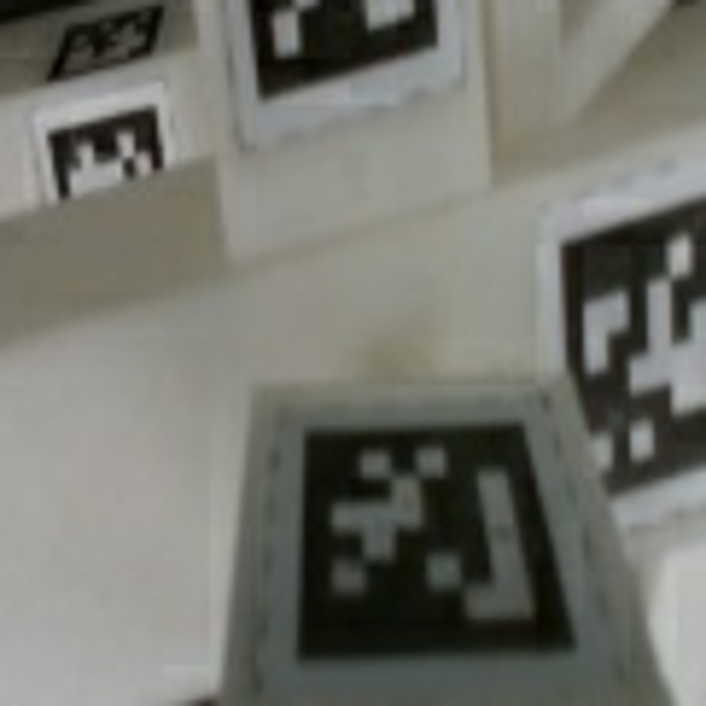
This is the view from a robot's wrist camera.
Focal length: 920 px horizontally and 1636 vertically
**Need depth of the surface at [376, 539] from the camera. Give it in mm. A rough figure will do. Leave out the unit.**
70

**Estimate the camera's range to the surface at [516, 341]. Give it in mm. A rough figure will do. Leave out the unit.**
106

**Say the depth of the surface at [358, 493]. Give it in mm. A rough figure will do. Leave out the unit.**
73

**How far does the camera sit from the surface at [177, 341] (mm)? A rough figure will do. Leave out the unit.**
103

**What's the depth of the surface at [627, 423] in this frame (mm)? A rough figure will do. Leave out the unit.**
109

